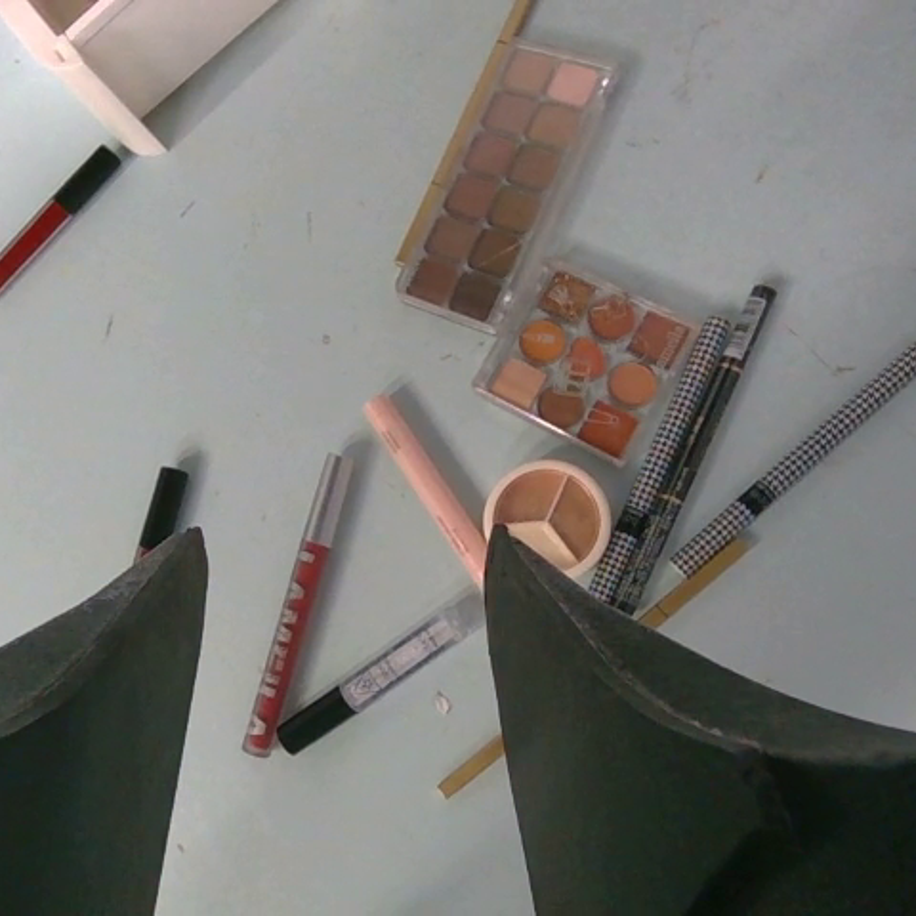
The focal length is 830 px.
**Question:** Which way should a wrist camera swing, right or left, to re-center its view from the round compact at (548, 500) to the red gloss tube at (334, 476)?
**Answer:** left

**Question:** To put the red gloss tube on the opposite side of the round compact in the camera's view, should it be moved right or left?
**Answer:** right

